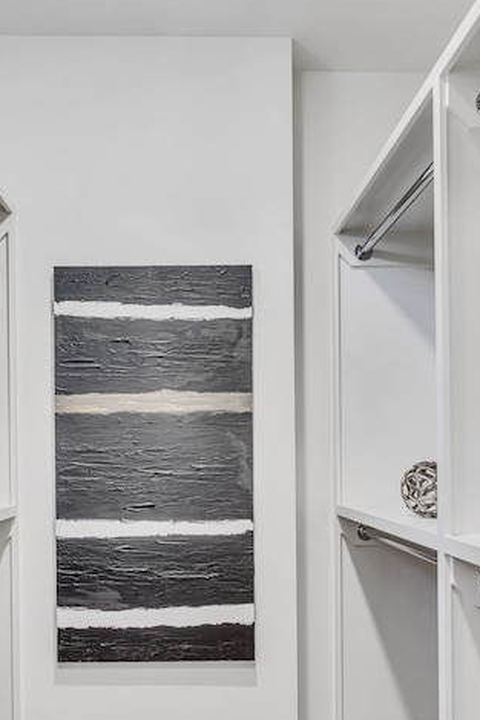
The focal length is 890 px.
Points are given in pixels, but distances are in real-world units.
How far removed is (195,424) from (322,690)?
1089 millimetres

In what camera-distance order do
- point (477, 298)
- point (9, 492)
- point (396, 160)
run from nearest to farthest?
1. point (477, 298)
2. point (396, 160)
3. point (9, 492)

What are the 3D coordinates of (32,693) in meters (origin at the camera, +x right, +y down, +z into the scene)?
(-0.70, 1.12, 2.87)

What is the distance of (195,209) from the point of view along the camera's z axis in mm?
3112

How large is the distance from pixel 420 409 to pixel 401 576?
613 millimetres

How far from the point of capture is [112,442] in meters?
2.97

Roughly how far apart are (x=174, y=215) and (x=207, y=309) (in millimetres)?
345

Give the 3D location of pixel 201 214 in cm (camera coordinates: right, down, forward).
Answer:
(-13, -49, 311)

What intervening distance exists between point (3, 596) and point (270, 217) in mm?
1560

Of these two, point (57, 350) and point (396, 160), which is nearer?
point (396, 160)

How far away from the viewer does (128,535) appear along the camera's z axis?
116 inches

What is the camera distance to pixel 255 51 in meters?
3.17

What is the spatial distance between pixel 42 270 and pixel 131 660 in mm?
1354

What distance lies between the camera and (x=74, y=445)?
2.97 meters

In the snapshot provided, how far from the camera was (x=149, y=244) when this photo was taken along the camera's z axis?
309 centimetres

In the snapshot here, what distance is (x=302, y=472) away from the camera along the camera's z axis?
3235mm

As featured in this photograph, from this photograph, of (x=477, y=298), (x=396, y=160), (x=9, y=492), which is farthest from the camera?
(x=9, y=492)

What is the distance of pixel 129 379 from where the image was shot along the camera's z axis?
2.99 meters

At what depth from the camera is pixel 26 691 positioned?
2871 mm

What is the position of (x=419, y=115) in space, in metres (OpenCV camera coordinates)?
(0.39, -0.52, 2.04)

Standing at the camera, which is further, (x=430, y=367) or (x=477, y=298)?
(x=430, y=367)

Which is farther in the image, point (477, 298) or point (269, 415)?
point (269, 415)

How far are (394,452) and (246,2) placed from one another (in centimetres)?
157
